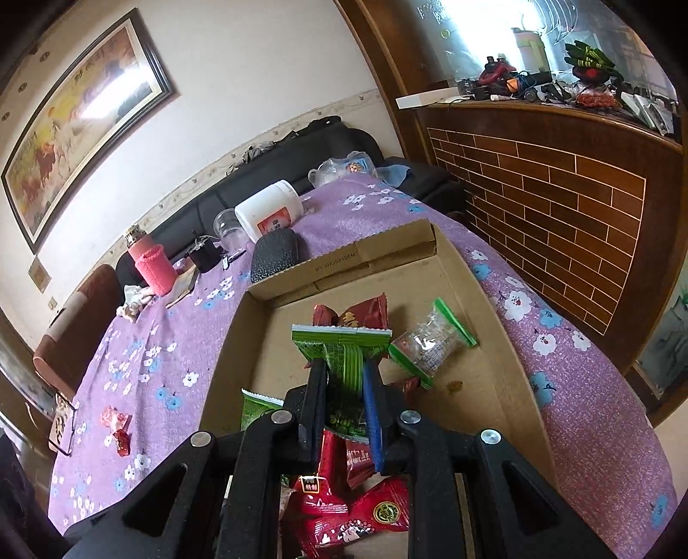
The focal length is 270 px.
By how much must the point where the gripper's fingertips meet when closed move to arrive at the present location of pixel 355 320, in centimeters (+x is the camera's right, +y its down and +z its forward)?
(1.0, -1.9, 6.0)

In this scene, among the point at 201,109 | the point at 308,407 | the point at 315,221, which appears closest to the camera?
the point at 308,407

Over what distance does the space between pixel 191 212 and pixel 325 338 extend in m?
1.557

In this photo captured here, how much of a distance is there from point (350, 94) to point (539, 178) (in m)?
1.345

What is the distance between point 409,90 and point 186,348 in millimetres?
1359

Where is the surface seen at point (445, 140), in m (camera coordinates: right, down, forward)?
(0.443, -0.655, 0.905)

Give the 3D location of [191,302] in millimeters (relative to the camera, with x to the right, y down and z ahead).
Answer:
(-272, 9, 431)

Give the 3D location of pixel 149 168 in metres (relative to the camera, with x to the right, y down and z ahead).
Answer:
(-1.242, -0.842, 1.244)

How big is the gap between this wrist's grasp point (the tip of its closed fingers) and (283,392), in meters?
0.099

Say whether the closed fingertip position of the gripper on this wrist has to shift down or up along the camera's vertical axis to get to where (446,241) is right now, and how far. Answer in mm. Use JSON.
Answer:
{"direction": "up", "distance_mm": 82}

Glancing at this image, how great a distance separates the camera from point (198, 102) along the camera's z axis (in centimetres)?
112.2

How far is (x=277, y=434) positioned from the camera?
7.1cm

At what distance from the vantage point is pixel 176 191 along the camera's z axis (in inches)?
54.81

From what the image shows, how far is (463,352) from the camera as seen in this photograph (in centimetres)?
16.4

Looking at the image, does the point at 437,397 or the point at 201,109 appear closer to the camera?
the point at 437,397

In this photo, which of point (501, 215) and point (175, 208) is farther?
point (175, 208)

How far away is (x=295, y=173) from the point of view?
52.57 inches

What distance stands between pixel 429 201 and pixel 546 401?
1002 millimetres

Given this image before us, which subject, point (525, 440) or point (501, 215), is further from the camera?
point (501, 215)

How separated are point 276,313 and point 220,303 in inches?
5.55

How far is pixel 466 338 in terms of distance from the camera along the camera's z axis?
159 millimetres

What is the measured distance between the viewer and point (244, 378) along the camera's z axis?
0.225 metres

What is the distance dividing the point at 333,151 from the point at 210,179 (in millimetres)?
800

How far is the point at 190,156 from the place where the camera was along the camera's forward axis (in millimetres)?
1304

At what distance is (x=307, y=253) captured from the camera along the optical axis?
36.2 cm

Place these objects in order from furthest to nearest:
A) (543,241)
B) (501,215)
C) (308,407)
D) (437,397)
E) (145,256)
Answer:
(501,215) → (543,241) → (145,256) → (437,397) → (308,407)

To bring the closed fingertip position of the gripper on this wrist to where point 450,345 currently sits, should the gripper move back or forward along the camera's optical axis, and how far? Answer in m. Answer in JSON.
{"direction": "forward", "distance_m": 0.030}
